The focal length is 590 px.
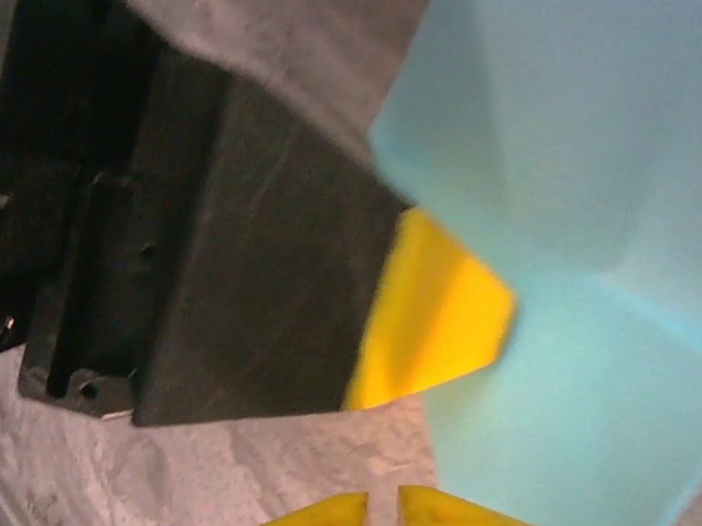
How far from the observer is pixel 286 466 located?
16.4 cm

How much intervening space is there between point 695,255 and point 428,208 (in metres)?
0.057

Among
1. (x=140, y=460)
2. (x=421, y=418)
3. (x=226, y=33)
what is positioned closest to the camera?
(x=421, y=418)

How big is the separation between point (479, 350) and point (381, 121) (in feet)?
0.211

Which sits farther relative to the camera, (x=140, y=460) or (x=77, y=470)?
(x=77, y=470)

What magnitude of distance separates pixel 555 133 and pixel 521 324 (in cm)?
4.0

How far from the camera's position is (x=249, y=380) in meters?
0.094

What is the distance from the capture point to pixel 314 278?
93mm

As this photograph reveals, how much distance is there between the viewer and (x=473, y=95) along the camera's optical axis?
13.1cm

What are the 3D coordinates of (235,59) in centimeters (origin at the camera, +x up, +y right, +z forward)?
(6.0, -3.4, 18.0)

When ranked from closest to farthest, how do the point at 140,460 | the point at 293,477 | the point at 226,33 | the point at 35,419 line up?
the point at 293,477
the point at 226,33
the point at 140,460
the point at 35,419

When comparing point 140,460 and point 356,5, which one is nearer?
point 356,5

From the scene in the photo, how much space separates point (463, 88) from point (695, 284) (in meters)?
0.064

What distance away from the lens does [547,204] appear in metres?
0.120

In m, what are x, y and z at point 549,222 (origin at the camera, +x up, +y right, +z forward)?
(0.008, 0.041, 0.120)

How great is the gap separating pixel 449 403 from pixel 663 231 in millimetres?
58

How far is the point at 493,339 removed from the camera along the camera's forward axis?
115 millimetres

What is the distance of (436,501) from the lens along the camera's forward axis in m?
0.082

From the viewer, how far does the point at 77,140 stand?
0.286ft

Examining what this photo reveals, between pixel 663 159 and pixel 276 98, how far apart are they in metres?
0.071

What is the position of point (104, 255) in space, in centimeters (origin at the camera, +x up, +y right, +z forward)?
(0.1, -4.1, 10.0)

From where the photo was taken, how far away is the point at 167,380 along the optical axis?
0.094 metres

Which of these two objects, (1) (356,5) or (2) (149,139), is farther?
(1) (356,5)
